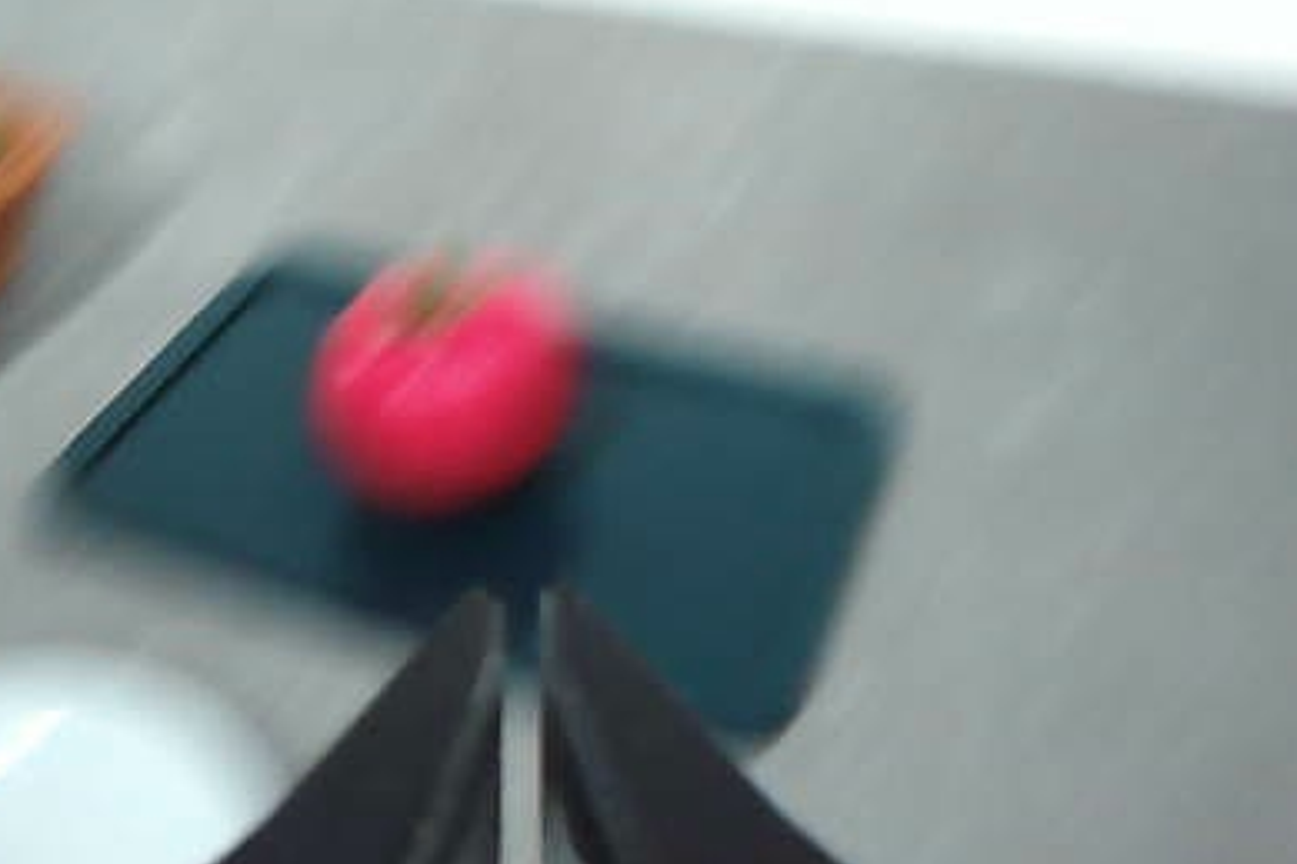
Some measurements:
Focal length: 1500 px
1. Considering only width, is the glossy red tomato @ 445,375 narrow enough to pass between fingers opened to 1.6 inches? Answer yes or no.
No.
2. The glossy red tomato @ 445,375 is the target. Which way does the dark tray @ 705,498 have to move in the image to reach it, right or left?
Left.
